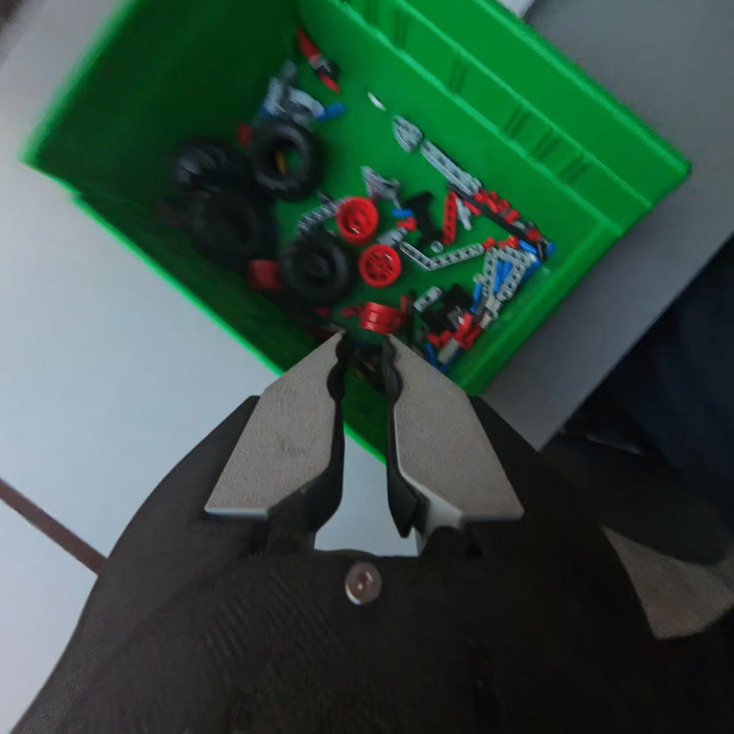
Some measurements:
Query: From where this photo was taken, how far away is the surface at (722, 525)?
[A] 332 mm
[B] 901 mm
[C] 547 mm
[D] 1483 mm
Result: [A]
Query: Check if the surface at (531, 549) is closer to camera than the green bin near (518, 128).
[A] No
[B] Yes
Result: [B]
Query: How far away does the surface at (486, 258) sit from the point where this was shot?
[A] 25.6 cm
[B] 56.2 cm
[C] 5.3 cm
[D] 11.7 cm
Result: [A]
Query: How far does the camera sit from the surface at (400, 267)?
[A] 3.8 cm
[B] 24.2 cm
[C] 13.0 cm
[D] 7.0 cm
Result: [B]
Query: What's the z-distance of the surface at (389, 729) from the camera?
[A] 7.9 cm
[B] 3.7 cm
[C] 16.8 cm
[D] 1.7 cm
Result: [B]
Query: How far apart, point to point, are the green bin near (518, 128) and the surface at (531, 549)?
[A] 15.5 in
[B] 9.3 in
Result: [B]
